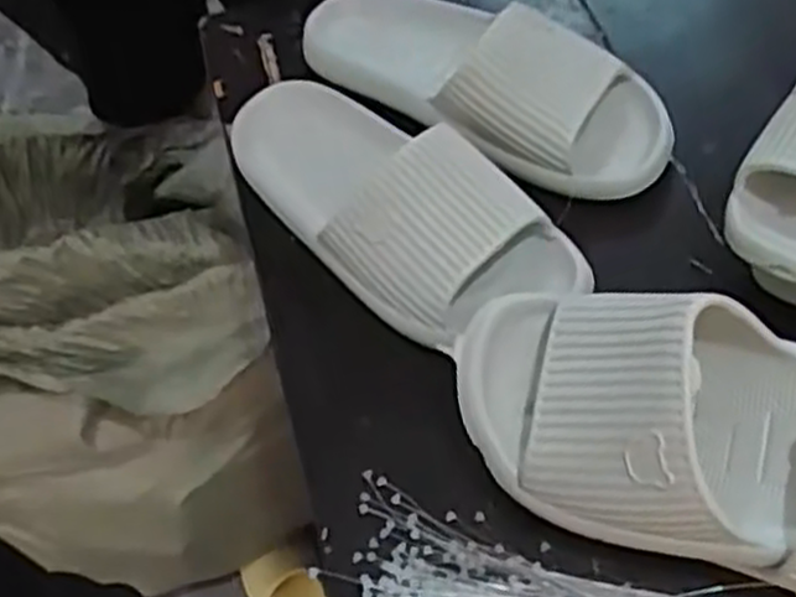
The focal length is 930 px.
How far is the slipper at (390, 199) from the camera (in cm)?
54.3
